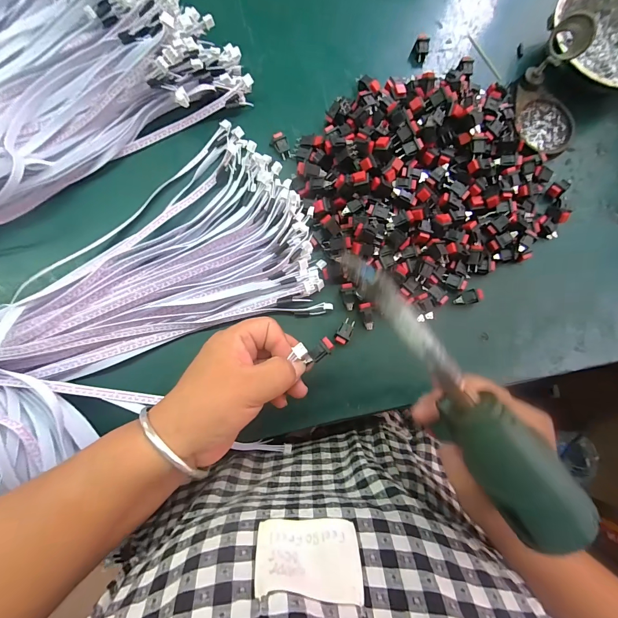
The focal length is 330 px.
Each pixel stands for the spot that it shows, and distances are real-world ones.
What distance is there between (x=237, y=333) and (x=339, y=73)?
306 mm

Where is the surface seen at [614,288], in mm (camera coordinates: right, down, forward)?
(309, -21, 327)

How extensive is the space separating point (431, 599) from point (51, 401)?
28.5 centimetres

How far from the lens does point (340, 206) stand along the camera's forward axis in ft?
1.01

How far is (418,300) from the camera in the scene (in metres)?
0.31

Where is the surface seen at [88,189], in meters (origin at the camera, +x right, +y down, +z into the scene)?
(-0.214, -0.117, 0.320)

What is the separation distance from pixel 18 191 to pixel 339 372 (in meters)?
0.33

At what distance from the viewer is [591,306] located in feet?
1.06

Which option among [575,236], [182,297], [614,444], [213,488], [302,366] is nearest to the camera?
[302,366]

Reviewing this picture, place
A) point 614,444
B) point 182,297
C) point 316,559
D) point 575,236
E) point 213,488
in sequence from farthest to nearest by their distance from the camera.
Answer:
1. point 614,444
2. point 575,236
3. point 182,297
4. point 213,488
5. point 316,559

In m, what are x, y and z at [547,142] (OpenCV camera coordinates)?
(0.253, -0.176, 0.343)

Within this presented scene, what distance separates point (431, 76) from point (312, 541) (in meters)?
0.41

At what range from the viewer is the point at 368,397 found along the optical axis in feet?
0.99

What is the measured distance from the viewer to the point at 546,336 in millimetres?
321

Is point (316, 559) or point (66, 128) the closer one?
point (316, 559)

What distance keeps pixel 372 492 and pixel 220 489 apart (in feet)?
0.40

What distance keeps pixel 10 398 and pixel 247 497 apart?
0.20m

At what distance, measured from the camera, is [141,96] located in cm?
30.3

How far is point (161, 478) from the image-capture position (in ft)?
0.66

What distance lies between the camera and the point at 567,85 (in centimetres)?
35.6

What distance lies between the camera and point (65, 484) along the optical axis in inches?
7.62

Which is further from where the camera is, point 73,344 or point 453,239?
point 453,239

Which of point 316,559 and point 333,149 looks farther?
point 333,149
